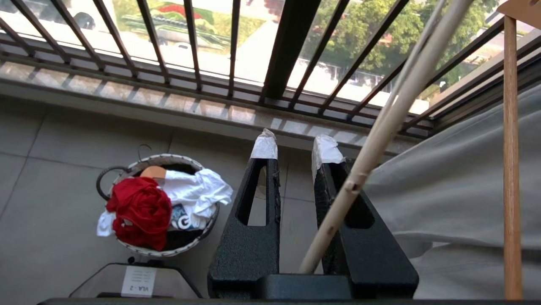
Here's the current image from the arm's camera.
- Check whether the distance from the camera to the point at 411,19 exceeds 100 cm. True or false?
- false
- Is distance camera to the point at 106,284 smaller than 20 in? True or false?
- false
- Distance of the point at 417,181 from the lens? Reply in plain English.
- The point at 417,181 sits 57.8 cm from the camera.
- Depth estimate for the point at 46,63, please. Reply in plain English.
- Relative to the camera, the point at 46,63 sits at a depth of 105.3 cm.
